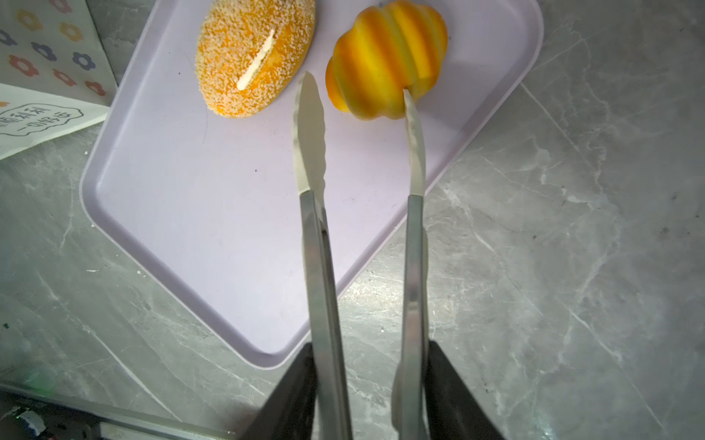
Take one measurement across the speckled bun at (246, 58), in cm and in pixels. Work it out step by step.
Real size ≈ 7.4 cm
Edge pixels: (195, 58), (303, 58)
Size in the image = 303 − 195 = 108 px
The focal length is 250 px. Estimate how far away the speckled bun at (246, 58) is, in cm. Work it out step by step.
Distance from the camera = focal length × real size / size in the image = 250 × 7.4 / 108 = 17.1 cm
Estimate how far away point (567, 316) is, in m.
0.21
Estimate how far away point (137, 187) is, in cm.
25.0
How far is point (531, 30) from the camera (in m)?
0.18
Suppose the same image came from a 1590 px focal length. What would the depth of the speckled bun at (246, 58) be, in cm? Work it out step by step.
Distance from the camera = focal length × real size / size in the image = 1590 × 7.4 / 108 = 108.9 cm
